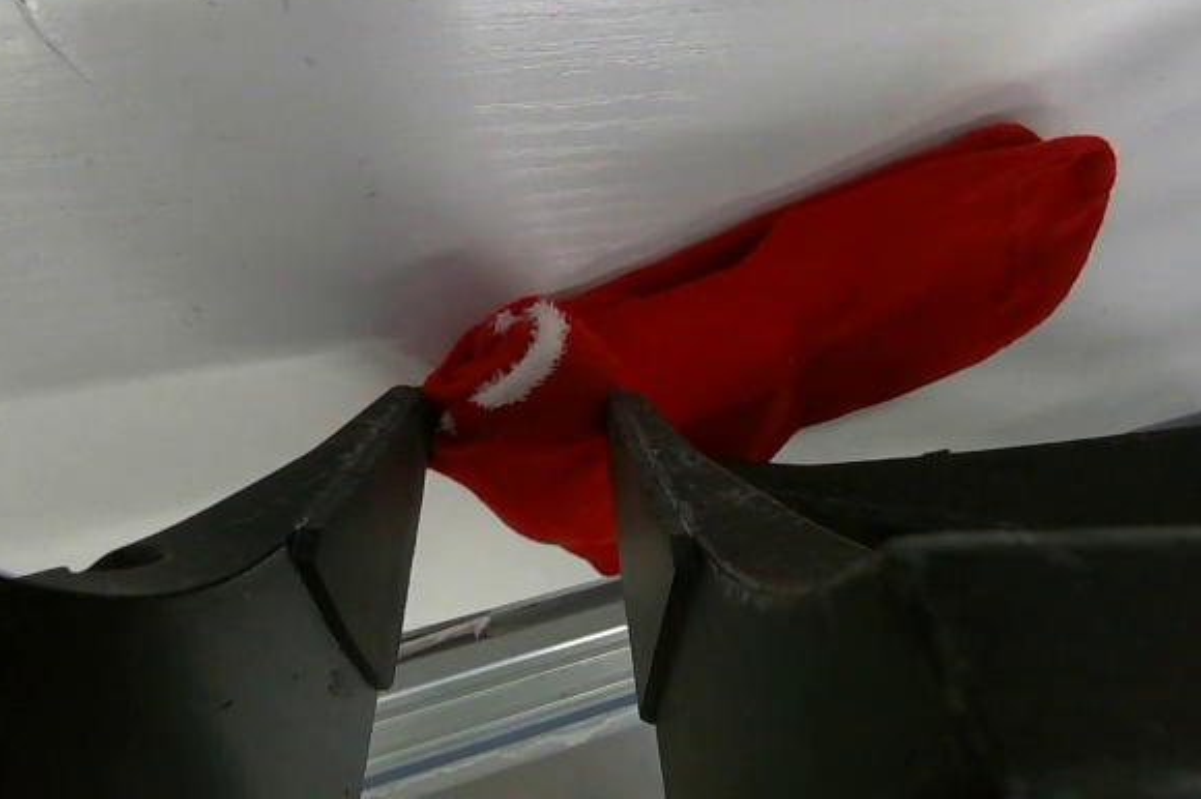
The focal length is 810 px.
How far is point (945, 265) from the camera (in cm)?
18.4
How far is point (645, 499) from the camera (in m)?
0.09
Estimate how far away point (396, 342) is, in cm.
16.2
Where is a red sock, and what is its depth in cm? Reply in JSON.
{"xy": [852, 297], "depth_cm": 18.5}
